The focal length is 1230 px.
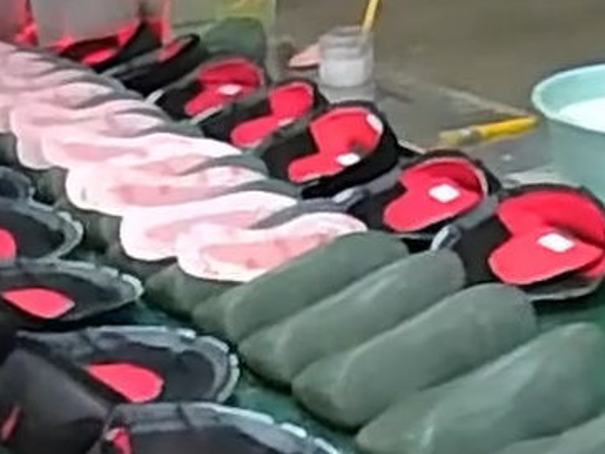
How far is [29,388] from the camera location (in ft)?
3.42

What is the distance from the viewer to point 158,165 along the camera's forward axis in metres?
1.57

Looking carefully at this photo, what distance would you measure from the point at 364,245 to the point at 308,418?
275 mm

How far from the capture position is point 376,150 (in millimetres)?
1672

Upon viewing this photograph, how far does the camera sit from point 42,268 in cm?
137.5

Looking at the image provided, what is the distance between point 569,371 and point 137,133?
2.796 feet

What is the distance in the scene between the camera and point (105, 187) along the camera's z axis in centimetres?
152.0

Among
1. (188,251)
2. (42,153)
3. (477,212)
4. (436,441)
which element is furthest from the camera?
(42,153)

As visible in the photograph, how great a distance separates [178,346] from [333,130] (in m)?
0.62

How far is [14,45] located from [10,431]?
4.365ft

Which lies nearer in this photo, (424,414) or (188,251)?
(424,414)

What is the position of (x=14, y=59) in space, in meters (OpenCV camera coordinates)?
(-0.518, -0.301, 2.170)

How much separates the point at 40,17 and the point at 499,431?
5.315ft

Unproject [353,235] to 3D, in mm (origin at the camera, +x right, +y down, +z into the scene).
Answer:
(55, 9, 1344)

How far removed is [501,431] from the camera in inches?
40.42

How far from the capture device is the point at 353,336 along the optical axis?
3.813 feet

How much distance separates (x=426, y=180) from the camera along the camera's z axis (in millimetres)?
1616

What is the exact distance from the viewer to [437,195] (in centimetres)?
157.9

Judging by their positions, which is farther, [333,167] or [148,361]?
[333,167]

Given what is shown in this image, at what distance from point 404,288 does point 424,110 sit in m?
0.80

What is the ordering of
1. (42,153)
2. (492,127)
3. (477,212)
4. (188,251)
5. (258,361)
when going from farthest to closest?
(492,127)
(42,153)
(477,212)
(188,251)
(258,361)

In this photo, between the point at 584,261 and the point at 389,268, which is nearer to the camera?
the point at 389,268

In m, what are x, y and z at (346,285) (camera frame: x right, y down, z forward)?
(0.044, 0.058, 1.243)
